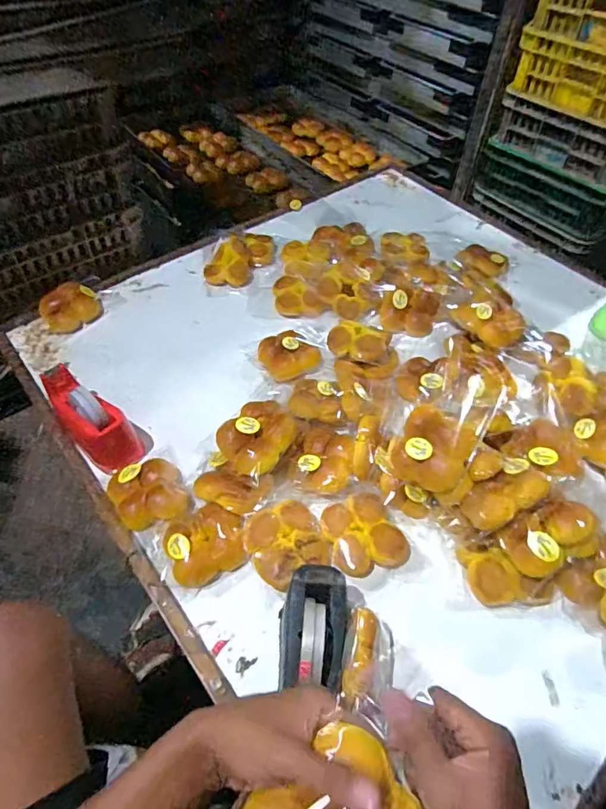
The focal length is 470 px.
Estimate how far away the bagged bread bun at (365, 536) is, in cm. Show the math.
Edge pixels: (359, 493), (386, 569)
Physical span ≈ 12.0 cm
Span in pixels = √((386 − 359)² + (569 − 493)²) = 81 px
Depth = focal length × physical span ÷ span in pixels = 470 × 12.0 ÷ 81 = 69.6 cm
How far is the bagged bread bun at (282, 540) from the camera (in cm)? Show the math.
Edge pixels: (247, 520), (288, 585)
Physical span ≈ 11.0 cm
Span in pixels = √((288 − 247)² + (585 − 520)²) = 77 px
Depth = focal length × physical span ÷ span in pixels = 470 × 11.0 ÷ 77 = 67.1 cm
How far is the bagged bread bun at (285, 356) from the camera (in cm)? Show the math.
Edge pixels: (256, 357), (322, 357)
Physical span ≈ 12.7 cm
Span in pixels = 322 − 256 = 66 px
Depth = focal length × physical span ÷ span in pixels = 470 × 12.7 ÷ 66 = 90.4 cm
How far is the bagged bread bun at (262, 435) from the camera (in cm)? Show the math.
Edge pixels: (227, 467), (285, 409)
Physical span ≈ 13.3 cm
Span in pixels = √((285 − 227)² + (467 − 409)²) = 82 px
Depth = focal length × physical span ÷ span in pixels = 470 × 13.3 ÷ 82 = 76.2 cm
